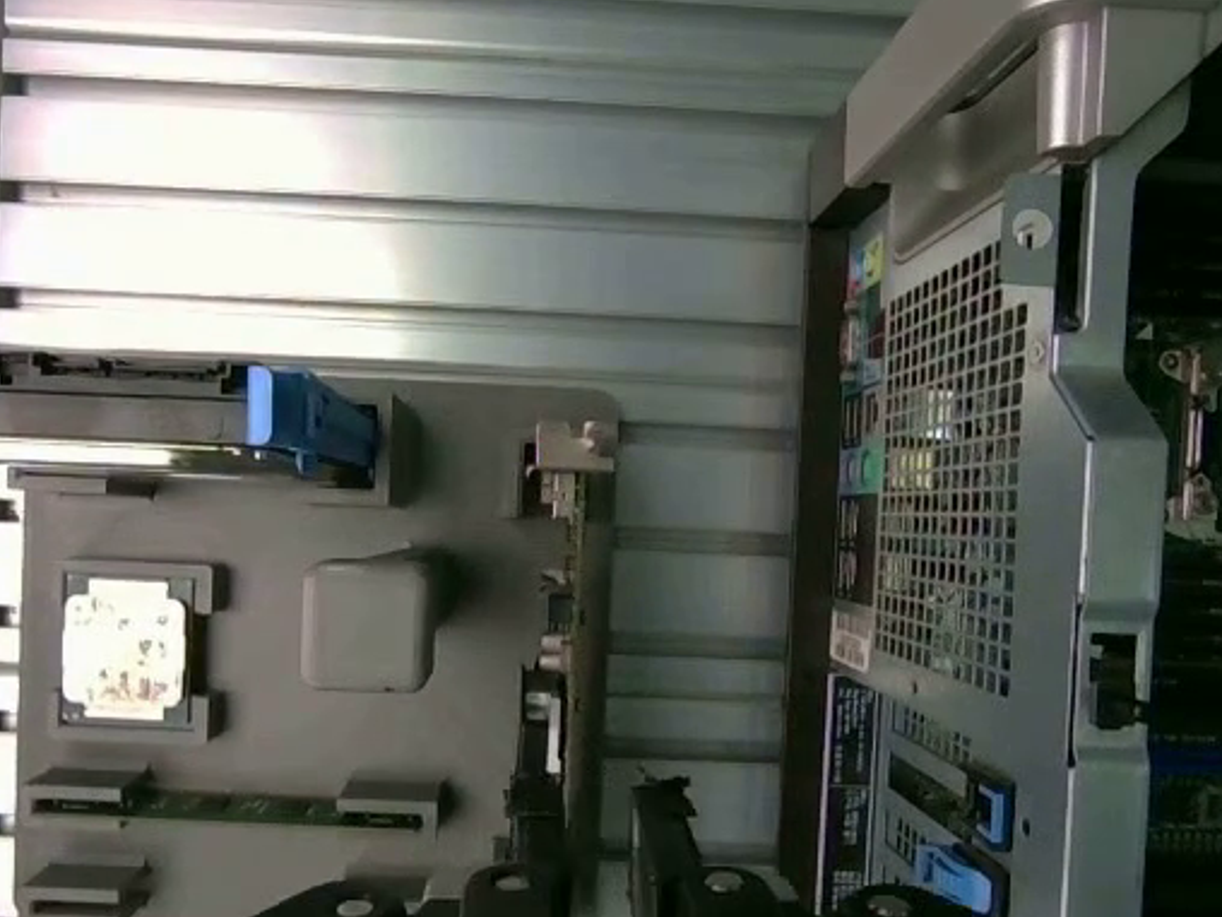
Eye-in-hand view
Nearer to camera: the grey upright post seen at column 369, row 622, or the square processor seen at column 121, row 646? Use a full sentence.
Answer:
In this photo, of the grey upright post seen at column 369, row 622 and the square processor seen at column 121, row 646, the one closer to the camera is the grey upright post.
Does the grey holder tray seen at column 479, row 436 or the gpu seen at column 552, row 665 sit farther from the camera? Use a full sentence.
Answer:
When the grey holder tray seen at column 479, row 436 and the gpu seen at column 552, row 665 are compared by camera distance, the farther is the grey holder tray.
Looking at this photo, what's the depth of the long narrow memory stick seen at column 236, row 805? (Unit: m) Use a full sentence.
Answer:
From the viewpoint of this photo, the long narrow memory stick seen at column 236, row 805 is 0.340 meters away.
